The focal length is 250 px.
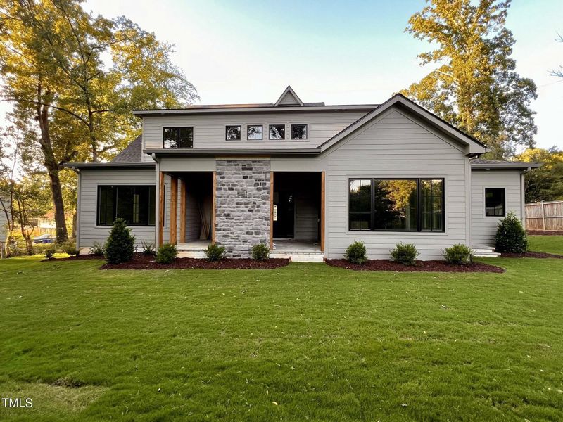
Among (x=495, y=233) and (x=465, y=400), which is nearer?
(x=465, y=400)

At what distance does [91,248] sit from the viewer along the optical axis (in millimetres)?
10523

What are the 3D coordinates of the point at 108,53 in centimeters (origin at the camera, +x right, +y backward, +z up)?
(-1117, -1633, 1013)

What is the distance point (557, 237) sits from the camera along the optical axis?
44.4ft

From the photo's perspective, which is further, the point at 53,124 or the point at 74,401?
the point at 53,124

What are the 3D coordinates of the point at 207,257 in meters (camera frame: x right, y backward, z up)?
(-2.45, -8.44, -1.53)

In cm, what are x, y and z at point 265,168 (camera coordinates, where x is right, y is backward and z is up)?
(-55, -888, 149)

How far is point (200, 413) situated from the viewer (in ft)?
6.65

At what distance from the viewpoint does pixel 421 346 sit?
3.10 metres

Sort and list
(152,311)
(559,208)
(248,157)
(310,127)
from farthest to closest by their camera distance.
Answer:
(559,208) → (310,127) → (248,157) → (152,311)

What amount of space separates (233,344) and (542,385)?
316 cm

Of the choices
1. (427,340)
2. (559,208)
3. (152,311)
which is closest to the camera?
(427,340)

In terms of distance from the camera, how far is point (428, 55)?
1858 centimetres

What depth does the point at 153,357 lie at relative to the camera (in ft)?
9.32

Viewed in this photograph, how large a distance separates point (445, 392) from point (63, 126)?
21350 millimetres

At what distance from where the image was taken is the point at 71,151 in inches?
641

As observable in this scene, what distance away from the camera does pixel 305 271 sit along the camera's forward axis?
23.1 ft

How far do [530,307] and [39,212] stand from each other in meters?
19.2

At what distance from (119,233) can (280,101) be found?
27.7ft

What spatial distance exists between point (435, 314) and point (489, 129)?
19.8 metres

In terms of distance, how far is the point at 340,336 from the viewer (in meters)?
3.35

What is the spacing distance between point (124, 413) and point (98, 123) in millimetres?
19408

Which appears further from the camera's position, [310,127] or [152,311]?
[310,127]
